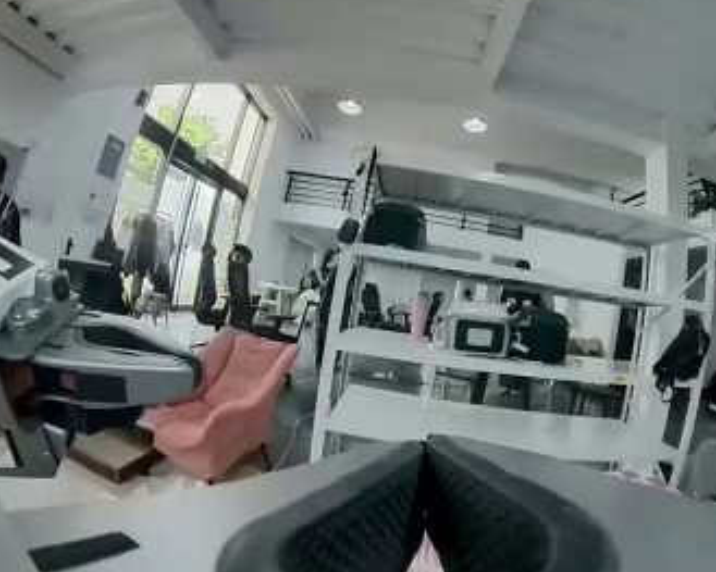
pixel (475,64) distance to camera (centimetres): 189.0
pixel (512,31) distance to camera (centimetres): 130.6
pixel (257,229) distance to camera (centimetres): 719.5
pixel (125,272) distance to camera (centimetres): 378.7
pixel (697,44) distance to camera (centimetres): 94.1
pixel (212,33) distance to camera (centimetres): 196.5
